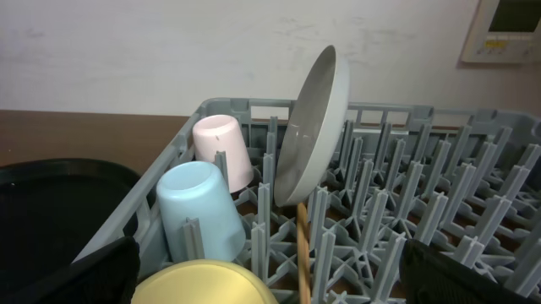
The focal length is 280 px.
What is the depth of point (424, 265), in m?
0.08
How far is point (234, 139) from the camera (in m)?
0.34
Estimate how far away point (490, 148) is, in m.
0.34
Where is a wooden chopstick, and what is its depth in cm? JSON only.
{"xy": [303, 249], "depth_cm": 27.3}
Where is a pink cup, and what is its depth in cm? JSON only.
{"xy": [232, 162], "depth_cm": 34.4}
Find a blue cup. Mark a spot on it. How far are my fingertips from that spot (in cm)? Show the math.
Where the fingertips would meet: pixel (267, 251), depth ≈ 9.5 cm
Blue cup: pixel (199, 211), depth ≈ 23.6 cm
Forward = object depth − fingertip depth = 23.6 − 9.5 = 14.1 cm
Right of the fingertips ≈ -5.9 cm
Down from the fingertips ≈ 1.7 cm
Total distance = √(forward² + right² + down²) = √(14.1² + (-5.9)² + 1.7²) = 15.4 cm
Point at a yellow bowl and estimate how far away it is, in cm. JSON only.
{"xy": [207, 285], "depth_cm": 18.6}
